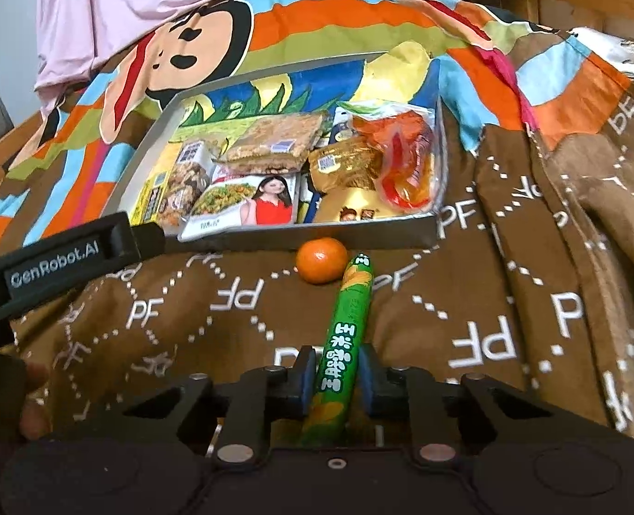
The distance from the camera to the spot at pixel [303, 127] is 30.1 centimeters.
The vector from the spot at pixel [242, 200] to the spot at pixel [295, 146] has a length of 6.1 centimeters.
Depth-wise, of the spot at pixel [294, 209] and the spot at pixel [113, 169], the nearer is the spot at pixel [294, 209].
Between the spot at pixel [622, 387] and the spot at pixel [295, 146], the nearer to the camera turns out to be the spot at pixel [622, 387].
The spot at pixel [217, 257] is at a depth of 26.2 centimeters.
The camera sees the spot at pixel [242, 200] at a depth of 26.7 centimeters.
